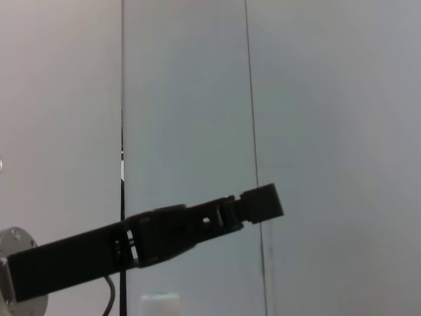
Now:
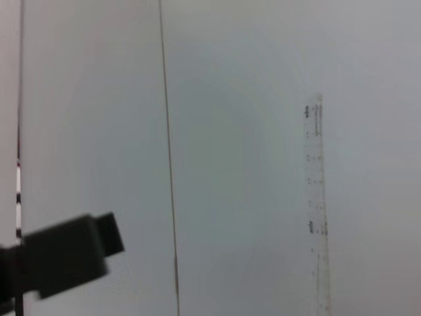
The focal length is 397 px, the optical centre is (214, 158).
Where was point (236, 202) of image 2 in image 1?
[317, 197]
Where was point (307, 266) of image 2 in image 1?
[384, 253]
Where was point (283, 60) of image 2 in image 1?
[360, 71]
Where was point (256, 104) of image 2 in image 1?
[335, 110]
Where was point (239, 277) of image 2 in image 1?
[320, 262]
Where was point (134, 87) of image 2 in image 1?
[224, 99]
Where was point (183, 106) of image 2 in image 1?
[268, 114]
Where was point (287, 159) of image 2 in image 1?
[365, 158]
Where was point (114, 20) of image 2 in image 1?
[206, 41]
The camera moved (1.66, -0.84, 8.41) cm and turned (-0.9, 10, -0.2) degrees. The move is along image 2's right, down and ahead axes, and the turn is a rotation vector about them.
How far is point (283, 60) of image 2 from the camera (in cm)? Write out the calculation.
In image 1: (360, 71)
Lens distortion: small
With the camera's turn undone = (360, 71) rotated by (0.9, -10, 0.2) degrees = (286, 69)
Disparity in y = 69 - 60 = 9 px, too small to triangulate
Depth ≈ 43.9 cm
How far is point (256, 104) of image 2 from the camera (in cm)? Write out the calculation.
In image 1: (335, 110)
Lens distortion: small
With the camera's turn undone = (335, 110) rotated by (0.9, -10, 0.2) degrees = (263, 106)
Disparity in x = 263 - 256 = 7 px, too small to triangulate
Depth ≈ 45.8 cm
